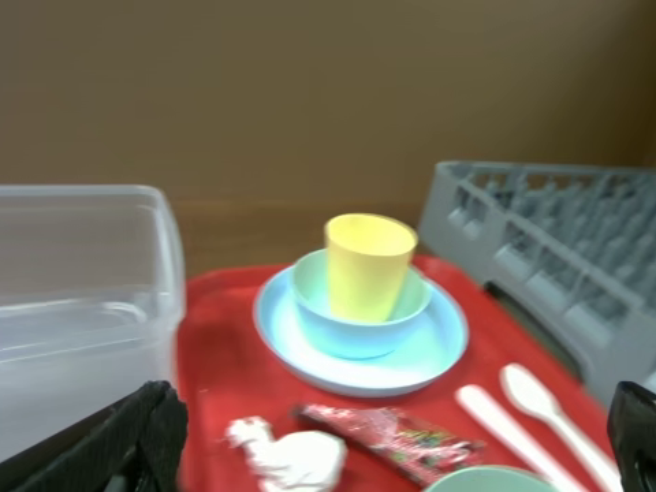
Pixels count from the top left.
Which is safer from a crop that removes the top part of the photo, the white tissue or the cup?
the white tissue
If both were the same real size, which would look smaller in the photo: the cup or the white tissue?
the cup
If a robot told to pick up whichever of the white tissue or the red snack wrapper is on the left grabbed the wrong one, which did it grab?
the red snack wrapper
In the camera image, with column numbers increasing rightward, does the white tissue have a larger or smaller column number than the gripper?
smaller
